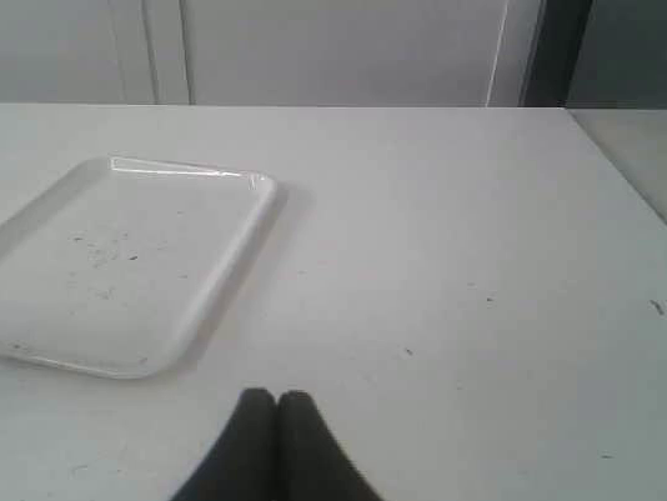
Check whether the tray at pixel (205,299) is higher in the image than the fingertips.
yes

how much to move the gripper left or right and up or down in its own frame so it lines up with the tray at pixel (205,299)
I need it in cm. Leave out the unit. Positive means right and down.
[-4.3, 8.7]

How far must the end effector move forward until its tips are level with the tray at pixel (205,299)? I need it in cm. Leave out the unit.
27.9

